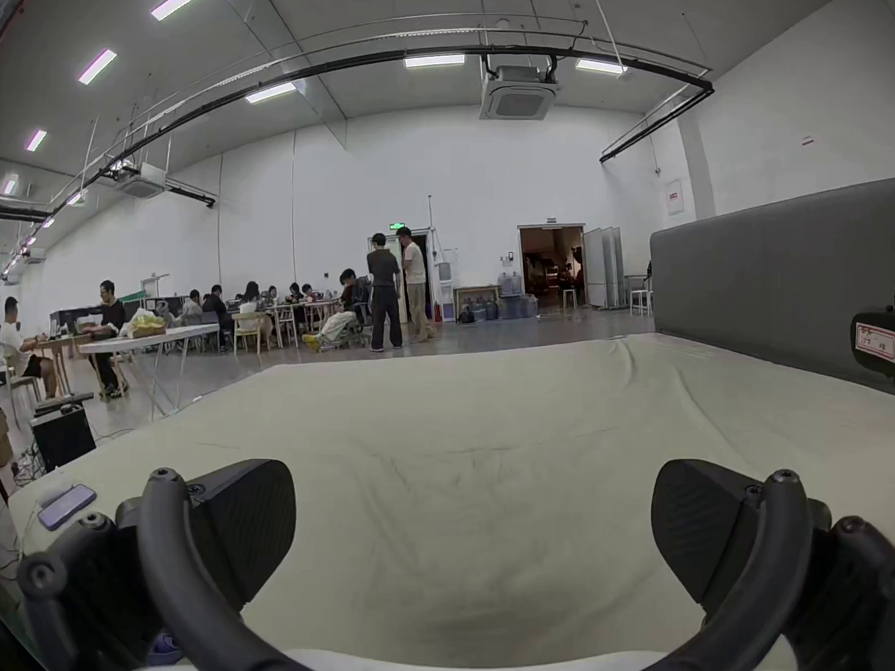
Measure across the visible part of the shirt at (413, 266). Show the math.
True size ≈ 63.2 cm
Opposite edges: (411, 243), (416, 283)
Size in pixels = √((416 - 411)² + (283 - 243)²) = 40 px
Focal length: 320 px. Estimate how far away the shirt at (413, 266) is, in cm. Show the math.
Depth = focal length · true size / size in pixels = 320 · 63.2 / 40 = 505.6 cm
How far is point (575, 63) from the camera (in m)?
5.141
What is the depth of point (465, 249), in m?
7.184
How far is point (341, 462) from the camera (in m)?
0.540
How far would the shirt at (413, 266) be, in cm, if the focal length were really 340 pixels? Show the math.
Depth = focal length · true size / size in pixels = 340 · 63.2 / 40 = 537.2 cm
